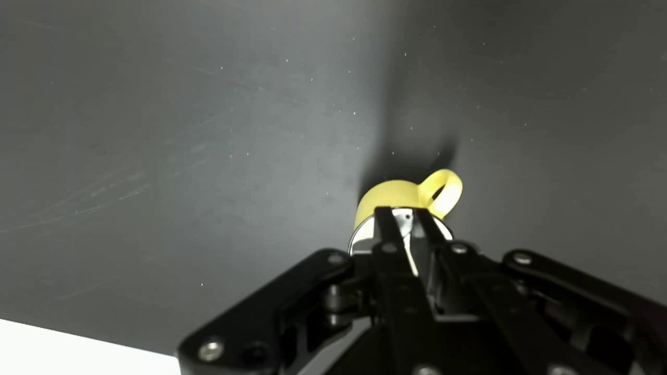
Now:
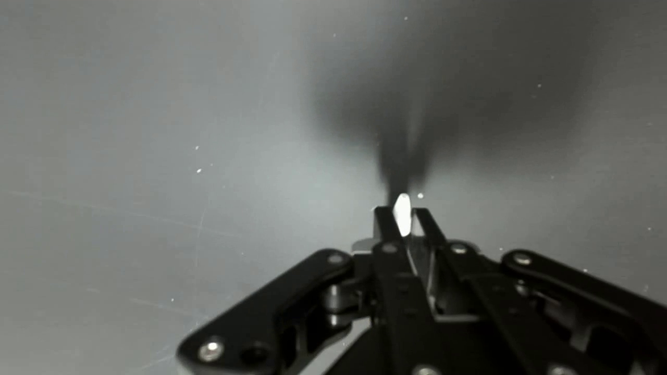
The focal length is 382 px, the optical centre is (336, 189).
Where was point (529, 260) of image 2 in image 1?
on the gripper
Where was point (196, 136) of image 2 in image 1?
out of view
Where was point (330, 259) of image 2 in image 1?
on the gripper
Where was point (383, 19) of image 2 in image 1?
out of view
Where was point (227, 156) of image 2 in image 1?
out of view
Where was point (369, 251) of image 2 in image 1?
on the gripper
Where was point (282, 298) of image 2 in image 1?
on the gripper
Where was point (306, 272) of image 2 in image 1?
on the gripper
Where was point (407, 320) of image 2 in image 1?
on the gripper
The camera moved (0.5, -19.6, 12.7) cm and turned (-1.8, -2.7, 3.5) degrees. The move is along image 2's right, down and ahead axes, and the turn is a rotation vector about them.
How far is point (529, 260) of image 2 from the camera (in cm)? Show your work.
Same point in image 1: it moves with the camera, so can't triangulate
Depth by eye ≈ 11.9 cm
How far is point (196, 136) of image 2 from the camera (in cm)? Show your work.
Same point in image 1: out of view, so can't triangulate
Depth by eye ≈ 20.3 cm
